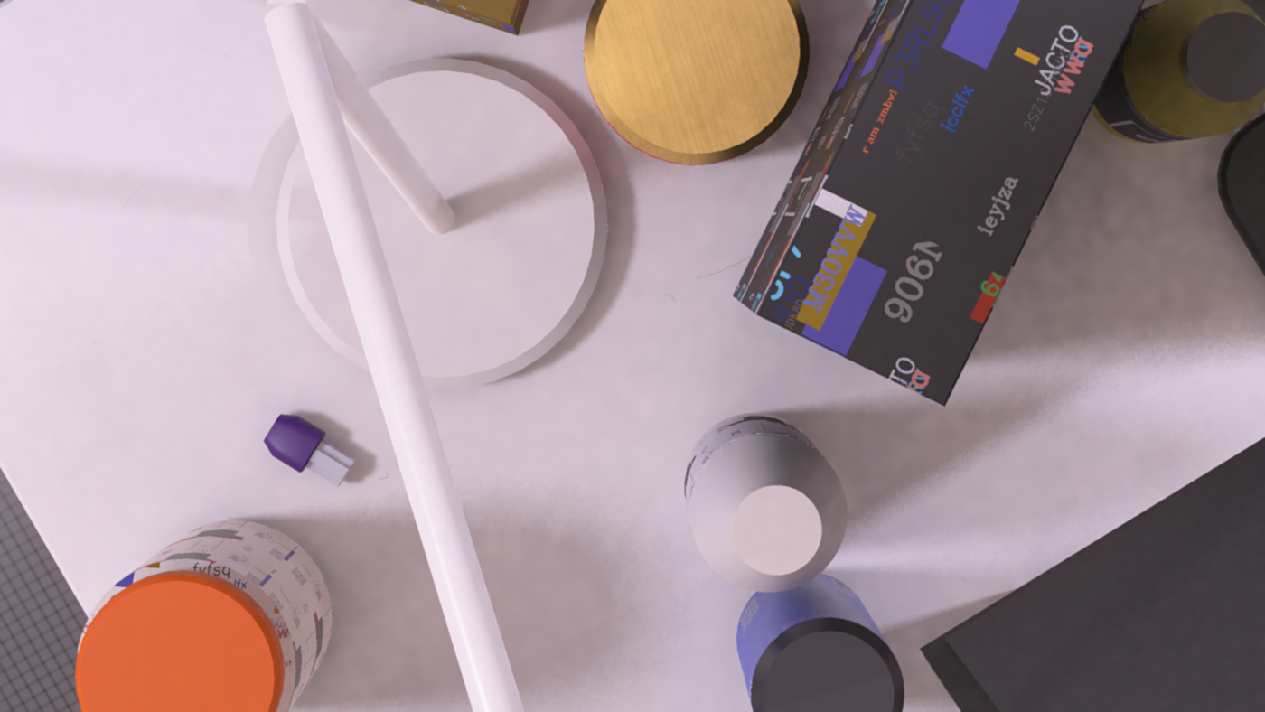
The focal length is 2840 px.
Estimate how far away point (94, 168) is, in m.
1.100
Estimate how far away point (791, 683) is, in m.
0.976
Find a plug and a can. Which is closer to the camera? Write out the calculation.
Plug: at (306, 448), depth ≈ 109.1 cm
Can: at (816, 652), depth ≈ 97.5 cm
Depths: 97.5 < 109.1
Answer: can
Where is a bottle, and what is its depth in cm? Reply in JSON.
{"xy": [1185, 72], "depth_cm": 95.3}
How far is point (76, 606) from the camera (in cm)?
203.3
